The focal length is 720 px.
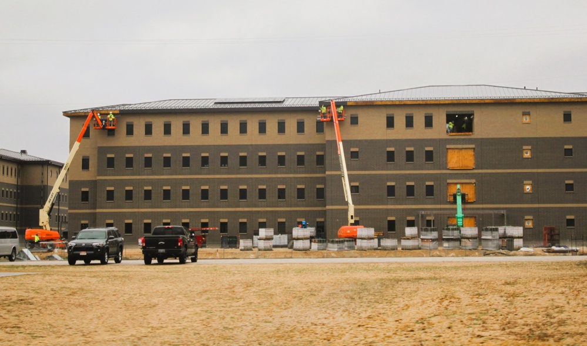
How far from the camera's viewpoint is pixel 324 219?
3022 inches

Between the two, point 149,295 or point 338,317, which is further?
point 149,295

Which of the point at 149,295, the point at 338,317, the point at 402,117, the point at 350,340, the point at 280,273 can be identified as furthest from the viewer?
the point at 402,117

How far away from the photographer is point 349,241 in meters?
61.1

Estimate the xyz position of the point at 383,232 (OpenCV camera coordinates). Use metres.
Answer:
(9.09, 6.03, 72.38)

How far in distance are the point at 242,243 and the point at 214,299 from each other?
156 ft

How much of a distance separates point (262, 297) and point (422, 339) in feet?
26.9

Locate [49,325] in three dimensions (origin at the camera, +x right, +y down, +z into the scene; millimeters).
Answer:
(-4937, 3080, 14453)

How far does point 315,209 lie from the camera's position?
253ft

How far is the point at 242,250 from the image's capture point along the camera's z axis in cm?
6550

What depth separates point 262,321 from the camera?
600 inches

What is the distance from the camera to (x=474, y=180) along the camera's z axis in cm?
7231

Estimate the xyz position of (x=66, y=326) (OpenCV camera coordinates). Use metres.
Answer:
(-4.57, 3.09, 14.41)

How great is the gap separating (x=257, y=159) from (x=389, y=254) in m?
27.8

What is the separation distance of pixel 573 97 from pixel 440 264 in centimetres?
4353

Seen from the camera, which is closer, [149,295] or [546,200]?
[149,295]

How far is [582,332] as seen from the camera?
434 inches

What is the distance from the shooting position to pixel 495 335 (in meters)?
11.8

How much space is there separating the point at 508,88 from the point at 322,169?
2265cm

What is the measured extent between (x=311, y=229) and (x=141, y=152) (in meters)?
21.6

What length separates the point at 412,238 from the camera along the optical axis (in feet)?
203

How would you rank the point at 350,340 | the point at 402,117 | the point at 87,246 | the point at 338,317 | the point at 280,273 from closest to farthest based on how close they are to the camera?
1. the point at 350,340
2. the point at 338,317
3. the point at 280,273
4. the point at 87,246
5. the point at 402,117

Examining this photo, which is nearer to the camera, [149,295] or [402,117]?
[149,295]
